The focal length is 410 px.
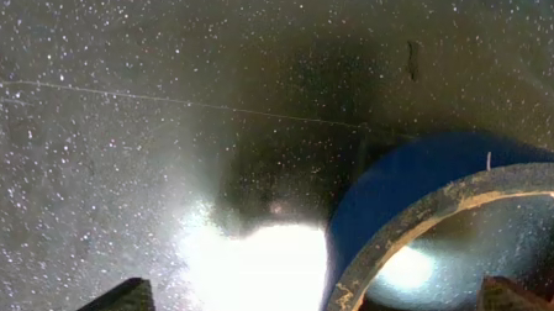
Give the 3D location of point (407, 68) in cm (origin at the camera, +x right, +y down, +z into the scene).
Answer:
(4.3, -2.8, 12.8)

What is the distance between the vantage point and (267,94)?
13.6 cm

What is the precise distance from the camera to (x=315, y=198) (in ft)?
0.457

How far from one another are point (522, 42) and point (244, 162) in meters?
0.098

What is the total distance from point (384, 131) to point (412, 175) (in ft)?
0.117

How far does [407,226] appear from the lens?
82 millimetres

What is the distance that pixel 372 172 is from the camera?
0.425ft

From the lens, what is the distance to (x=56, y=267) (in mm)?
158

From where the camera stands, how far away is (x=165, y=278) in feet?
0.499

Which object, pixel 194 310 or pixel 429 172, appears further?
pixel 194 310

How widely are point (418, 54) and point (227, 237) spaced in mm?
90

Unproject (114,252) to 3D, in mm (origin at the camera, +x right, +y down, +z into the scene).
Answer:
(-59, 36, 153)

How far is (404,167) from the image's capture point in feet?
0.364

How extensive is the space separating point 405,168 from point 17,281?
149mm

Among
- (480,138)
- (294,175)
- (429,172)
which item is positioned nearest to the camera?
(429,172)

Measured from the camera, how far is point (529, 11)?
11.9 cm

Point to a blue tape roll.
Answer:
(416, 188)

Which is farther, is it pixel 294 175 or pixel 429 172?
pixel 294 175
